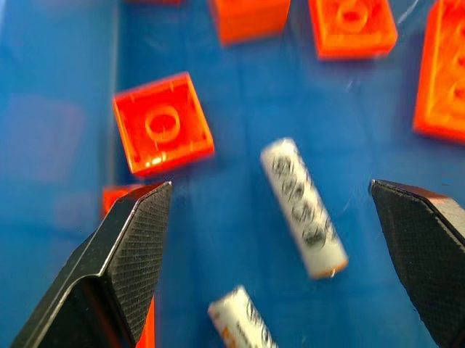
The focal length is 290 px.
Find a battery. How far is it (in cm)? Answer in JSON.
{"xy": [320, 246], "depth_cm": 10.5}
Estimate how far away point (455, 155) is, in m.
0.12
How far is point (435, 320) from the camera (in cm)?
6.7
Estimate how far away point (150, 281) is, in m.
0.08
